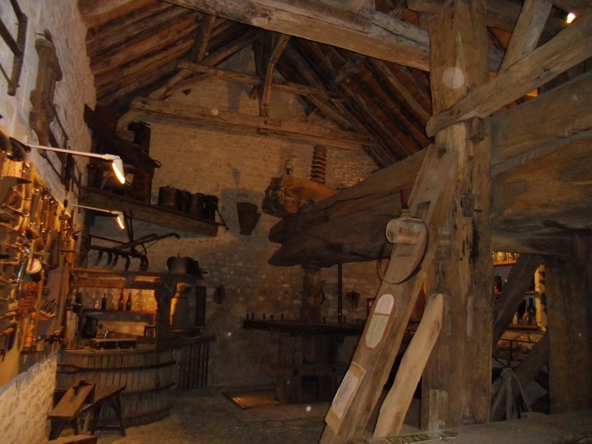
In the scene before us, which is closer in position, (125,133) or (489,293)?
(489,293)

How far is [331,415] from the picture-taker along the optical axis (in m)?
2.52

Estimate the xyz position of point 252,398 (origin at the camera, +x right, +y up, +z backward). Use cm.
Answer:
(-66, -270, -672)

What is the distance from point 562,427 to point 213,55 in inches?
305

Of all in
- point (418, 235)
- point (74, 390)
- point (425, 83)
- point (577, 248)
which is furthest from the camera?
point (425, 83)

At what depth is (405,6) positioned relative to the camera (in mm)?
5504

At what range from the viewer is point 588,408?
336 cm

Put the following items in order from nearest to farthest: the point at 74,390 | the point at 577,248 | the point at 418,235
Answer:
1. the point at 418,235
2. the point at 577,248
3. the point at 74,390

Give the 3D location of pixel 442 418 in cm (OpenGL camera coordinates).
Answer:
(84, -113, -254)

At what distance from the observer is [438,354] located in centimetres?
264

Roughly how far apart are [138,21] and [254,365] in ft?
19.9

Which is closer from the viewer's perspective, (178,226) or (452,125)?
(452,125)

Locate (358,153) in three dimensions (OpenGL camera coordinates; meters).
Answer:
(1.40, 1.53, -9.91)

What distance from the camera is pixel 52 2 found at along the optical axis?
3.67 m

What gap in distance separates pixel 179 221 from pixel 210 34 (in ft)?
10.5

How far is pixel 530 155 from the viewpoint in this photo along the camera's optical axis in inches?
104

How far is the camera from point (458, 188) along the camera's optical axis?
2729mm

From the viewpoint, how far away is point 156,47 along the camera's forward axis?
6801mm

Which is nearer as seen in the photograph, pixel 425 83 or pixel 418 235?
pixel 418 235

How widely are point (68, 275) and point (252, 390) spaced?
396 centimetres

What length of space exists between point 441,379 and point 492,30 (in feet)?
13.6

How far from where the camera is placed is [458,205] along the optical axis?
2717mm

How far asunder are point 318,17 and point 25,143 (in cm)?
218
